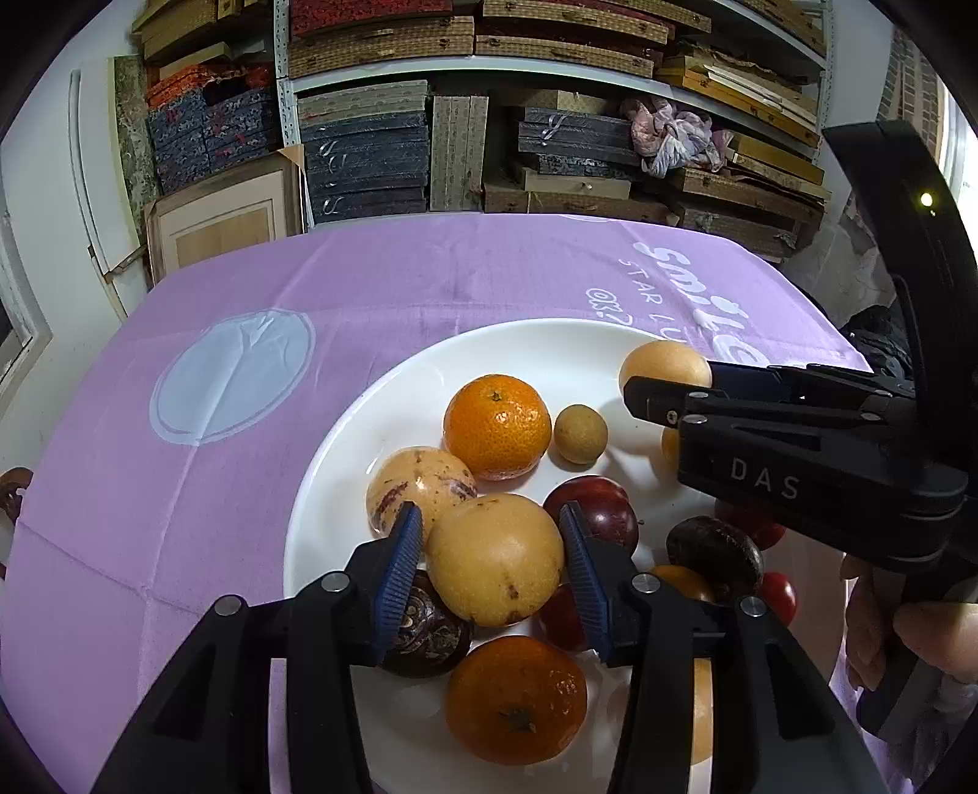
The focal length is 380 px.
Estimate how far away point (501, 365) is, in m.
0.21
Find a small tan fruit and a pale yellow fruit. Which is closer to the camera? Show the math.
Small tan fruit: pixel (579, 428), depth ≈ 17.1 cm
Pale yellow fruit: pixel (494, 553), depth ≈ 9.6 cm
Depths: 9.6 < 17.1
Closer: pale yellow fruit
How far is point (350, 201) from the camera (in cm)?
99.5
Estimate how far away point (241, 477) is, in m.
0.18
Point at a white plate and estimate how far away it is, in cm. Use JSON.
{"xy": [572, 360], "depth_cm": 21.5}
